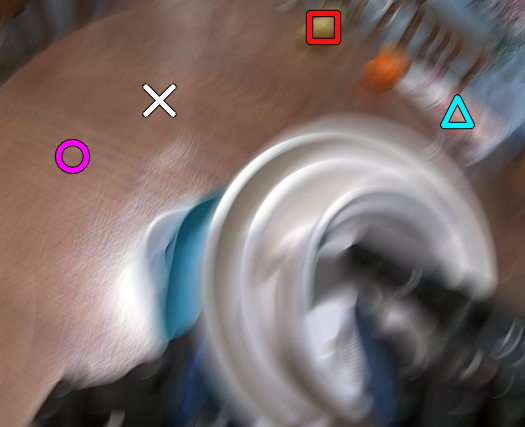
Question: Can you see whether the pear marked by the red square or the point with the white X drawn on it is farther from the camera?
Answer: The pear marked by the red square lies farther out.

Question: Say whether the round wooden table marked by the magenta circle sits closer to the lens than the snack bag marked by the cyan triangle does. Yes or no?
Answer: yes

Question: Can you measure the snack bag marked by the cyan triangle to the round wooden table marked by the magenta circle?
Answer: Roughly 531 millimeters in a straight line.

